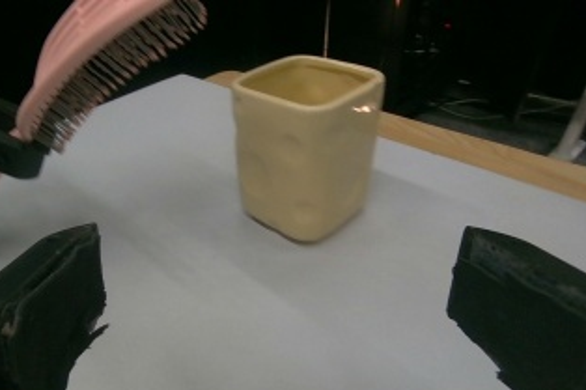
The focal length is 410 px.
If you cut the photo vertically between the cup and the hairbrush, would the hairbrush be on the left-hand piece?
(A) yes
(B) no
(A)
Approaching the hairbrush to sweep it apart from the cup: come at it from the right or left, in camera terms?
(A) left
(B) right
(B)
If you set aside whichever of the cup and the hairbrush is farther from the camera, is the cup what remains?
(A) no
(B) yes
(A)
